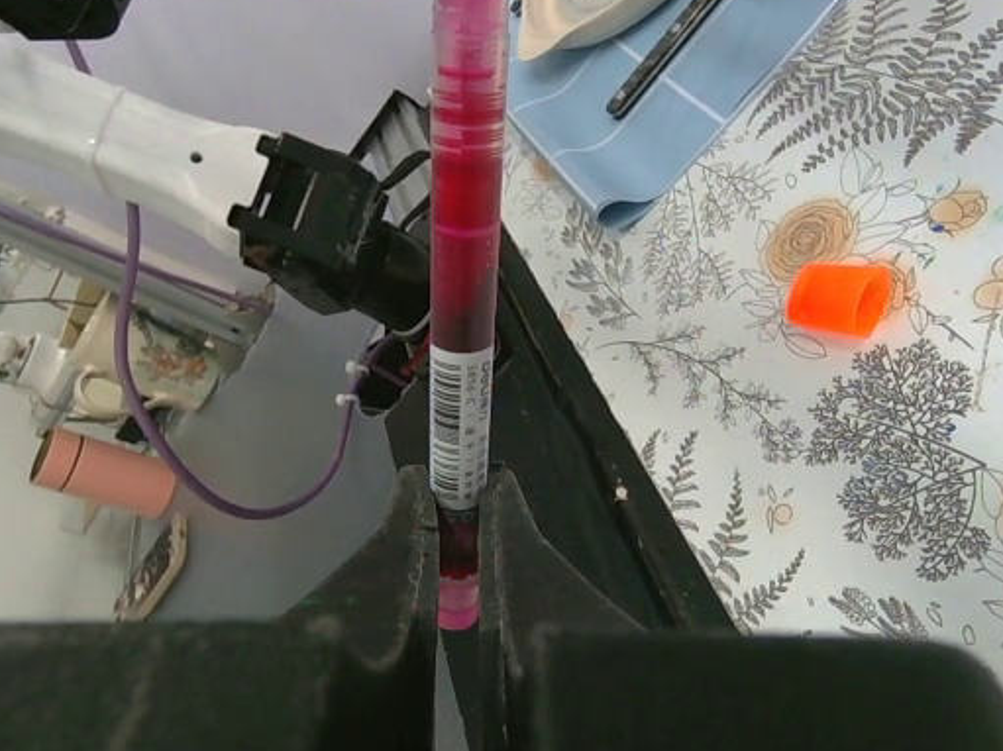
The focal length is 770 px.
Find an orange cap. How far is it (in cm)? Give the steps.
Pixel: (835, 299)
Edges: (793, 287), (887, 304)
Size in the image = √((887 − 793)² + (304 − 287)²) = 96 px
Actual size ≈ 3.4 cm
Distance = focal length × actual size ÷ size in the image = 770 × 3.4 ÷ 96 = 27.3 cm
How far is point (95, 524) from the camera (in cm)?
261.2
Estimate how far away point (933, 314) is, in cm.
26.7
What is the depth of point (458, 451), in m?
0.123
